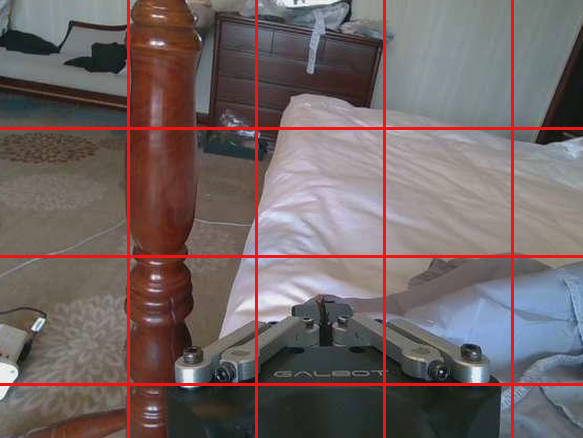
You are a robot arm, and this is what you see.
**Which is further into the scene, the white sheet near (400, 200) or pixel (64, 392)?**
pixel (64, 392)

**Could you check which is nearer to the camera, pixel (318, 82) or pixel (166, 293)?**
pixel (166, 293)

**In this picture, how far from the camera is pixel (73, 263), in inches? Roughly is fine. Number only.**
58

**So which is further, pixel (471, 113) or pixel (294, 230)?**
pixel (471, 113)

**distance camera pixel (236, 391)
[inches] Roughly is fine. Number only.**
5

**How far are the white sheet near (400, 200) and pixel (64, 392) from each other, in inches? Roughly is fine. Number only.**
35

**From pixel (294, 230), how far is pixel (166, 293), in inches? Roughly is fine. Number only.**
9

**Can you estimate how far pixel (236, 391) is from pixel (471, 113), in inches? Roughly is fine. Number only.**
151

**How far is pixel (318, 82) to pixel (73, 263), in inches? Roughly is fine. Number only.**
83

